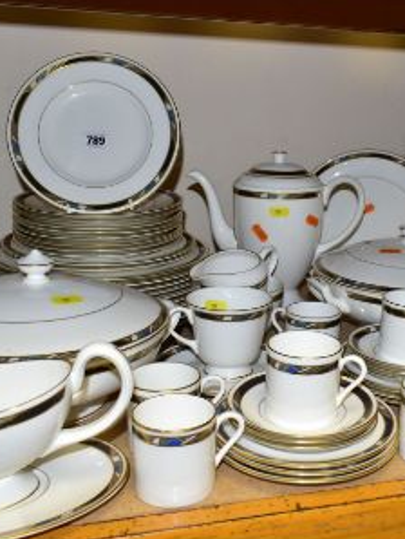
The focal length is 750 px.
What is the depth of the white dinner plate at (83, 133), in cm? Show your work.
Opposite edges: (5, 133), (181, 133)
Actual size ≈ 24.1 cm
Size in pixels = 181 − 5 = 176 px
Depth = focal length × actual size / size in pixels = 750 × 24.1 / 176 = 102.7 cm
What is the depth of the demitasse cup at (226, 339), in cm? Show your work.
Opposite edges: (169, 329), (267, 329)
Actual size ≈ 11.4 cm
Size in pixels = 267 − 169 = 98 px
Depth = focal length × actual size / size in pixels = 750 × 11.4 / 98 = 87.2 cm
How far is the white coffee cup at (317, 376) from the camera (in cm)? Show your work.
Opposite edges: (264, 374), (366, 374)
Actual size ≈ 10.2 cm
Size in pixels = 366 − 264 = 102 px
Depth = focal length × actual size / size in pixels = 750 × 10.2 / 102 = 75.0 cm
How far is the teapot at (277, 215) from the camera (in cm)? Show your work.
Opposite edges: (189, 172), (314, 262)
Actual size ≈ 21.5 cm
Size in pixels = √((314 − 189)² + (262 − 172)²) = 154 px
Depth = focal length × actual size / size in pixels = 750 × 21.5 / 154 = 104.7 cm
